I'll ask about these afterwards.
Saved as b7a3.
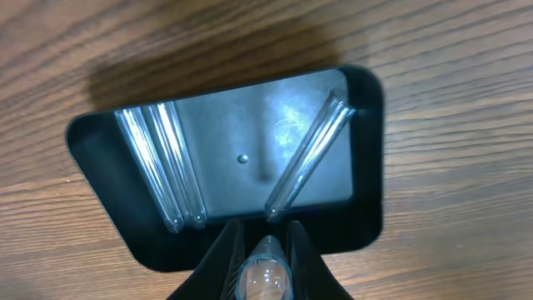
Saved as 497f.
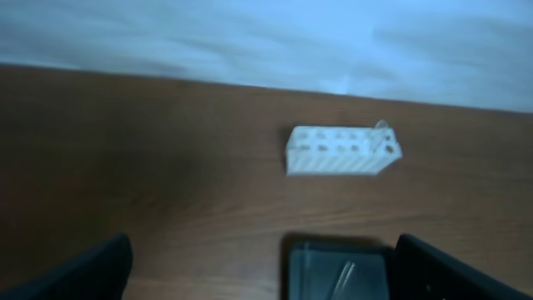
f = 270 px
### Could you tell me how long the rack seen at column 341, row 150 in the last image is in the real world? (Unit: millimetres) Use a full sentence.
End to end, the rack seen at column 341, row 150 in the last image spans about 197 millimeters.

